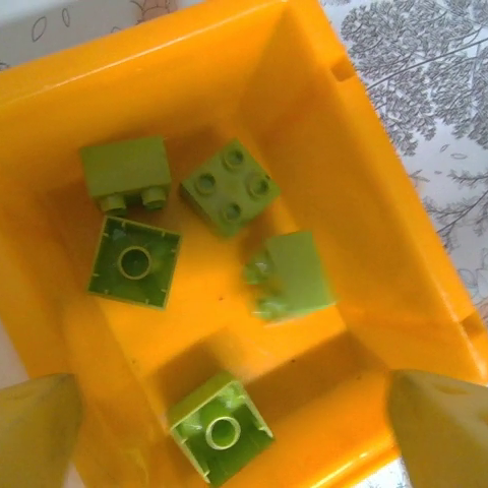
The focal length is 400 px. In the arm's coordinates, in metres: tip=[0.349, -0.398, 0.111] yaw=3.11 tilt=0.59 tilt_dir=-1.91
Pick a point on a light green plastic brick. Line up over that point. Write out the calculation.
Light green plastic brick: pixel (219, 427)
Where the gripper would land: (194, 340)
Offset right in the image ≈ 0.007 m
Offset up in the image ≈ -0.033 m
Image right, in the arm's axes = (cos(yaw), sin(yaw)) = (cos(3.11), sin(3.11)) = (-1.000, 0.032)
Image up, in the arm's axes = (-sin(yaw), cos(yaw)) = (-0.032, -1.000)
Move = offset right · image right + offset up · image up = 0.007 · (-1.000, 0.032) + (-0.033) · (-0.032, -1.000) = (-0.006, 0.033) m
New position = tip + move = (0.349, -0.398) + (-0.006, 0.033) = (0.343, -0.365) m
Length of the move = √((-0.006)² + 0.033²) = 0.034 m
Lined up before moving (within 0.02 m)? 0.034 ≥ 0.02, so no
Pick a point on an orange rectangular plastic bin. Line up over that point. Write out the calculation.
Orange rectangular plastic bin: pixel (259, 71)
Where the gripper would land: (194, 340)
Offset right in the image ≈ 0.021 m
Offset up in the image ≈ 0.107 m
Image right, in the arm's axes = (cos(yaw), sin(yaw)) = (cos(3.11), sin(3.11)) = (-1.000, 0.032)
Image up, in the arm's axes = (-sin(yaw), cos(yaw)) = (-0.032, -1.000)
Move = offset right · image right + offset up · image up = 0.021 · (-1.000, 0.032) + 0.107 · (-0.032, -1.000) = (-0.024, -0.106) m
New position = tip + move = (0.349, -0.398) + (-0.024, -0.106) = (0.325, -0.504) m
Length of the move = √((-0.024)² + (-0.106)²) = 0.109 m
Lined up before moving (within 0.02 m)? 0.109 ≥ 0.02, so no
